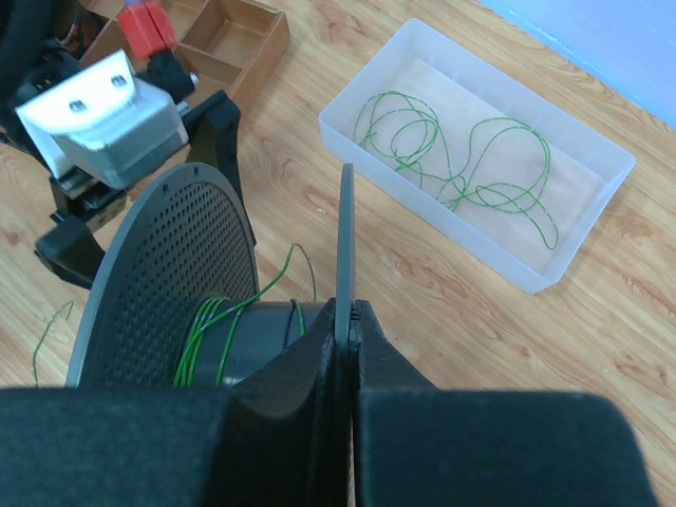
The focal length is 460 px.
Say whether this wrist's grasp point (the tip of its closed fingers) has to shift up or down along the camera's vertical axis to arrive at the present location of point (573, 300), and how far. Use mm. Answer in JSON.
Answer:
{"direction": "down", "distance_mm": 31}

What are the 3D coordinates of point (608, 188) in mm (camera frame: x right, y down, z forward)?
(290, -69, 464)

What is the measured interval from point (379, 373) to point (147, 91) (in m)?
0.168

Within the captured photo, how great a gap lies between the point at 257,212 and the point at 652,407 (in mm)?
453

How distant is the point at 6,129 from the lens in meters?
0.256

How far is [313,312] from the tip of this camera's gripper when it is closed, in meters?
0.042

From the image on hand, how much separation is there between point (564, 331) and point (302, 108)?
0.384m

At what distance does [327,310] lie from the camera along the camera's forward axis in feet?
0.433

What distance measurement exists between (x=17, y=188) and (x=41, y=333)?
6.69 inches

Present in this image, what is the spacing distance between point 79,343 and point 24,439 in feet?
0.303

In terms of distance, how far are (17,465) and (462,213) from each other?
48.9 centimetres

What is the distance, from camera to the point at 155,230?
0.147 meters

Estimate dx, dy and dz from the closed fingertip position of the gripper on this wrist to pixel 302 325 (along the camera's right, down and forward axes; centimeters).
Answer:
(-1.8, 1.0, 2.9)

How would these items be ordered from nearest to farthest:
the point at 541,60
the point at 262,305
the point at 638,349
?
1. the point at 262,305
2. the point at 638,349
3. the point at 541,60

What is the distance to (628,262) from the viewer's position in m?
0.471

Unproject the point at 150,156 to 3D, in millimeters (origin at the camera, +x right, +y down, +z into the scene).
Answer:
(-83, -43, 207)

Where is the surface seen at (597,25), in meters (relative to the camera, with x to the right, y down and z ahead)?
(0.298, -0.262, 0.497)

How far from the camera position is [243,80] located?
0.502m

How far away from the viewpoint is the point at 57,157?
0.225m

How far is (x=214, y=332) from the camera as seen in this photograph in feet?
0.579

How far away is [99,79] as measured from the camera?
0.644 ft

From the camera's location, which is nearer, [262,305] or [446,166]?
[262,305]

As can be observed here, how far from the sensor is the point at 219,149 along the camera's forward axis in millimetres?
282

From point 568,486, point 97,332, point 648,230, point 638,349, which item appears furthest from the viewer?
point 648,230

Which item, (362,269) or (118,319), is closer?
(118,319)

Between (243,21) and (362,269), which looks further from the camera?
(243,21)

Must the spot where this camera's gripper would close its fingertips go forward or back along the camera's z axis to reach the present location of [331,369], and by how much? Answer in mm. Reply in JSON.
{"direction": "back", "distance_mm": 57}
